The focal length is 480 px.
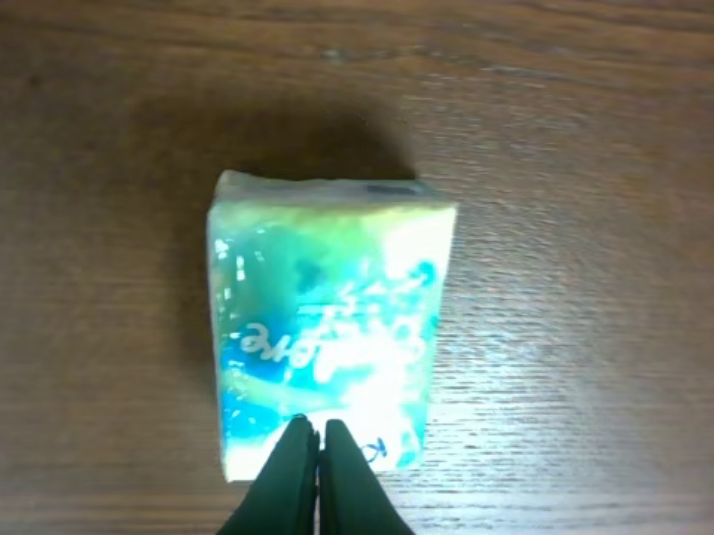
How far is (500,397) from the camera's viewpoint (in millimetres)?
160

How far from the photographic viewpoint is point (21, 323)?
119 millimetres

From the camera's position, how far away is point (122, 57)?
10.2 centimetres

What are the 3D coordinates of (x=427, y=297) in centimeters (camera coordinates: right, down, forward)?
(1.5, 0.7, 10.9)

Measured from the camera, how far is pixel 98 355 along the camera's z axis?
0.417ft

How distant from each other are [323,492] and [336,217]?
52 millimetres

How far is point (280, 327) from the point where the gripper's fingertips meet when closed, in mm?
25

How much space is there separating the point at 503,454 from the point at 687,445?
7.2 centimetres

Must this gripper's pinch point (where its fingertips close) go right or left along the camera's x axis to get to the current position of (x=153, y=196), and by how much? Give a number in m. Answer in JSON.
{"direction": "left", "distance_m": 0.042}

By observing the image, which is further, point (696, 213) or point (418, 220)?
point (696, 213)

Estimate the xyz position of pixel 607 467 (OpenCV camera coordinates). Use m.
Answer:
(0.090, 0.073, 0.182)

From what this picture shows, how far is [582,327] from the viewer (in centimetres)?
15.6

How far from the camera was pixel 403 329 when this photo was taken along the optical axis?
11.0 centimetres

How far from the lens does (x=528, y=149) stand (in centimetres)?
13.0

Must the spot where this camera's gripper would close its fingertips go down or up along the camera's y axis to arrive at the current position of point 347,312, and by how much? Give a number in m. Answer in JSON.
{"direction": "up", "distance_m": 0.025}

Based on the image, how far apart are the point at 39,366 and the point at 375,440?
0.305 ft

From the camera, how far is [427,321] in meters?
0.111

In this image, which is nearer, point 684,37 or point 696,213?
point 684,37

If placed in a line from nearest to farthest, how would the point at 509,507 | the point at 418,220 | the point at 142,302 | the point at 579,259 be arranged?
the point at 418,220
the point at 142,302
the point at 579,259
the point at 509,507

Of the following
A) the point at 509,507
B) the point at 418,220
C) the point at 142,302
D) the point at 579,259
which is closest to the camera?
the point at 418,220

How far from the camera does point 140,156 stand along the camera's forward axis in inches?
4.36

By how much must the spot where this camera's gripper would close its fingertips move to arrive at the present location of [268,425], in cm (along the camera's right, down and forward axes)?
(-1.2, 0.2, 1.7)

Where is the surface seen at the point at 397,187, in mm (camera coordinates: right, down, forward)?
(9, -19, 117)

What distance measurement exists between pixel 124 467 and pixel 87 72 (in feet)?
0.371

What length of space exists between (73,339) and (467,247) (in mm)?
111

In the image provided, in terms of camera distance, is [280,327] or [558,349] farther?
[558,349]

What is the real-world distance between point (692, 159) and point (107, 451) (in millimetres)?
188
